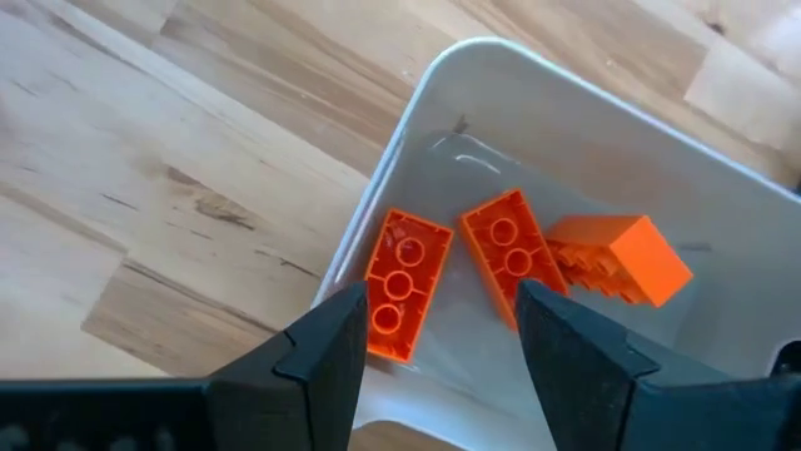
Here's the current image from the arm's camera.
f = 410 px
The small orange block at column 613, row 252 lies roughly 8.1 centimetres from the fingertips.
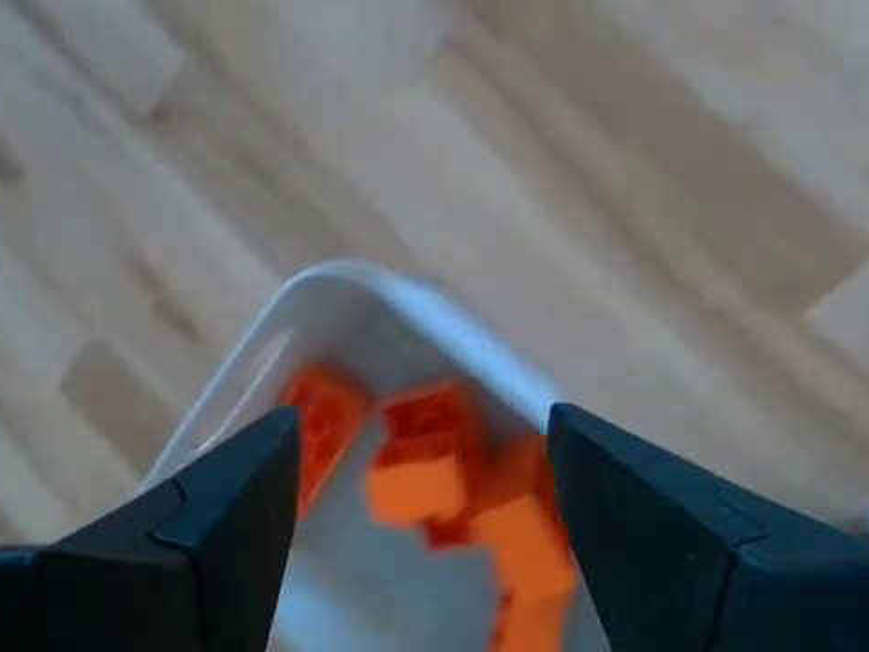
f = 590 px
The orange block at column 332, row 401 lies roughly 13.3 centimetres from the fingertips.
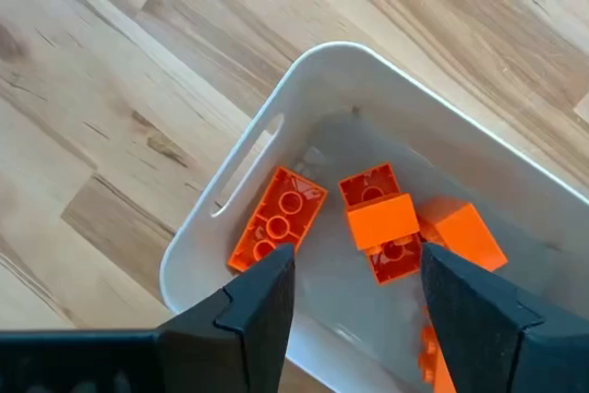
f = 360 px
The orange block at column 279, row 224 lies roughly 10.3 centimetres from the fingertips.
